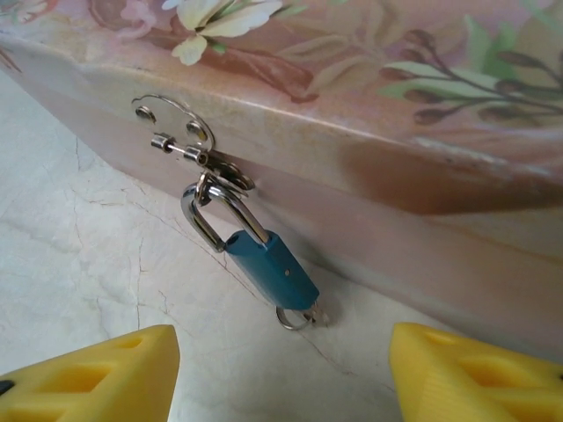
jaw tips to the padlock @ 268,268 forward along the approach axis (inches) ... 0.5
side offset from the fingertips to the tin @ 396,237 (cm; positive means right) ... 2.4
